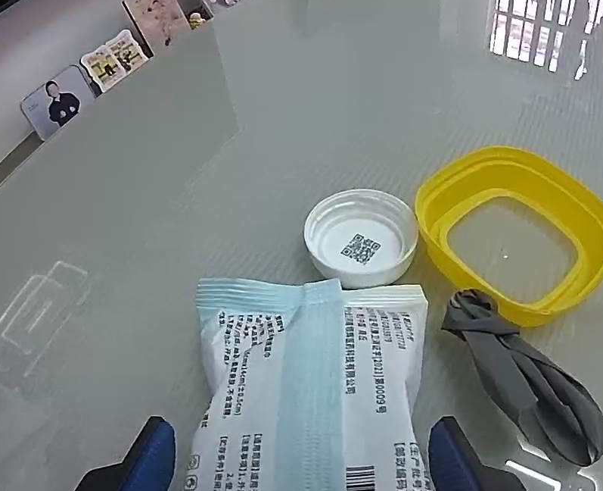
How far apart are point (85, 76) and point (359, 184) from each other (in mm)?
1039

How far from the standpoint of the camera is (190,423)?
133mm

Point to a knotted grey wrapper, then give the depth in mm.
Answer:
(534, 377), 111 mm

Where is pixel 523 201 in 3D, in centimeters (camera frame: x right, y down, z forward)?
(8.9, -2.0, 17.5)

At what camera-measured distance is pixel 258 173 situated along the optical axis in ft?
0.68

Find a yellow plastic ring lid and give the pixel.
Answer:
[517,234]

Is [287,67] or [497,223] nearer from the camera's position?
[497,223]

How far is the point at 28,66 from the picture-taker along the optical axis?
92.4 centimetres

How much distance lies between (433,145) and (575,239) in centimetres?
7.9

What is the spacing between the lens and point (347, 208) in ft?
0.56

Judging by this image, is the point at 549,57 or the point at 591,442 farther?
the point at 549,57

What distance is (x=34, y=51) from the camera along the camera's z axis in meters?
0.93

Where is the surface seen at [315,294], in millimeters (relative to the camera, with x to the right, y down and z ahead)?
(4, 14, 135)

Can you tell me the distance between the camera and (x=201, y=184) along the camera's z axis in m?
0.21

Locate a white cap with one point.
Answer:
(360,246)

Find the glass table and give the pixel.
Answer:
[222,121]

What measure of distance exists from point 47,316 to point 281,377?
0.373ft

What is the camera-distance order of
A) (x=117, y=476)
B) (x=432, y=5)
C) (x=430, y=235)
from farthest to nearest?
(x=432, y=5) → (x=430, y=235) → (x=117, y=476)

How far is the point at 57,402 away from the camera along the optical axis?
142mm

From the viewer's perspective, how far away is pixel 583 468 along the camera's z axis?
0.11 m

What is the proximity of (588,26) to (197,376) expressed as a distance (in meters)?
0.40
